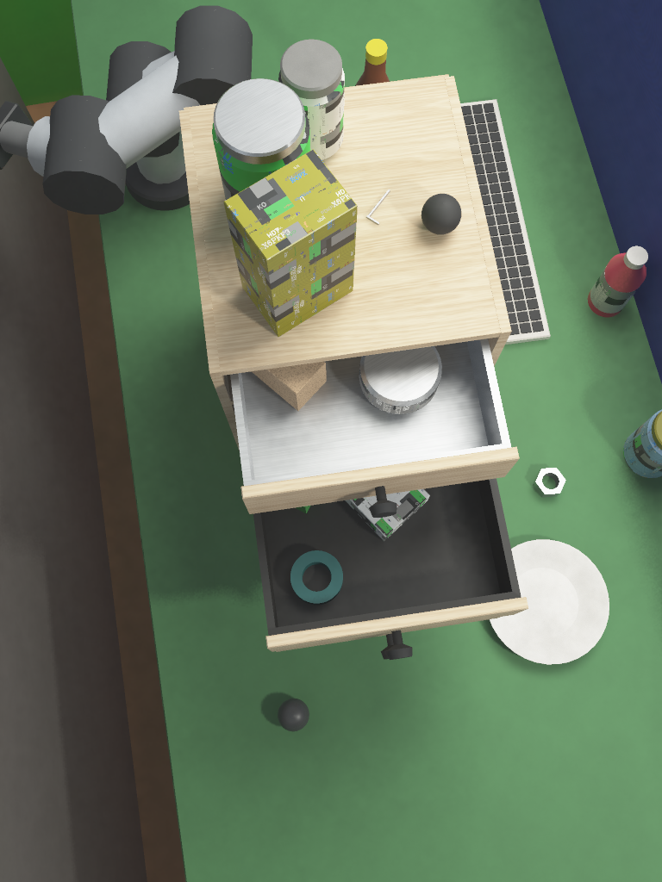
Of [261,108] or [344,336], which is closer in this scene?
[261,108]

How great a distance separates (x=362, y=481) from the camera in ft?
2.662

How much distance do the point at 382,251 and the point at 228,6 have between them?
2.919 ft

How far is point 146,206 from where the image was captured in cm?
138.5

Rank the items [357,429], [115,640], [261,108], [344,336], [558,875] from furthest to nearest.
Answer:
[115,640] → [558,875] → [357,429] → [344,336] → [261,108]

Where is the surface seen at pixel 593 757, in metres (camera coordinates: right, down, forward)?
(0.354, 0.427, 1.154)

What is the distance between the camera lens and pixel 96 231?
2.196m

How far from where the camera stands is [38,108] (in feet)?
7.546

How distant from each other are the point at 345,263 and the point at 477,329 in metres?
0.152

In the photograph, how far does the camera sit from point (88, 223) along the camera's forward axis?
220.2cm

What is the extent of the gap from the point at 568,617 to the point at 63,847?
0.838m

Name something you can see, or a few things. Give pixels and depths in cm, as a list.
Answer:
- ball [293, 714]: 112.9 cm

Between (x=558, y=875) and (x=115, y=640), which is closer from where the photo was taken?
(x=558, y=875)

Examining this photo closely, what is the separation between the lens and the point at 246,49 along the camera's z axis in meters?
1.151

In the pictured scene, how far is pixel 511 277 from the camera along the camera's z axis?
133.8cm

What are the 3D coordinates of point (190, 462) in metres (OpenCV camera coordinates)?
(-0.208, 0.033, 1.270)

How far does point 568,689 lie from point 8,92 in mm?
1621

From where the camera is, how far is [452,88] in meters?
0.917
